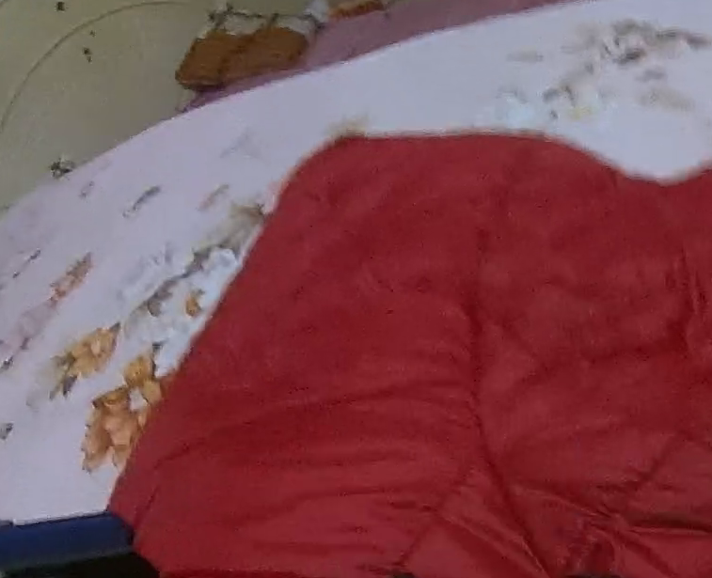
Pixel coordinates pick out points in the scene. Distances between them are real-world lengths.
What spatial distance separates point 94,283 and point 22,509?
0.232 meters

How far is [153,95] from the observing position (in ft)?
5.674

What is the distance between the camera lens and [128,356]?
0.426m

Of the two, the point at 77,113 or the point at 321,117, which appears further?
the point at 77,113

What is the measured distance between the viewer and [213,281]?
446 mm

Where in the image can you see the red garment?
(498, 358)

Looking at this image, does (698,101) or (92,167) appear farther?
(92,167)

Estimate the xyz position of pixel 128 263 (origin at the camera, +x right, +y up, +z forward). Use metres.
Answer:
(-0.184, 0.026, 0.551)

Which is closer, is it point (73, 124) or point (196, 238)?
point (196, 238)

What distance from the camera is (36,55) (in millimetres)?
1423

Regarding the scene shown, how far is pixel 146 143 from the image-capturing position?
79.9cm

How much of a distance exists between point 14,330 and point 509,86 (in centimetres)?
45.1

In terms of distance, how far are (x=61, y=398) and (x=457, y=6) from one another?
1549 millimetres

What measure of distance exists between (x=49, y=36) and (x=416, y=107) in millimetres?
1296

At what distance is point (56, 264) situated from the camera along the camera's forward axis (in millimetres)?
644

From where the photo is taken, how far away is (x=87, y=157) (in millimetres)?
1538

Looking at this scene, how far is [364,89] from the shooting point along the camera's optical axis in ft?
1.998

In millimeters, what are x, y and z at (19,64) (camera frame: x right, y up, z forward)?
(-760, 518, 1387)
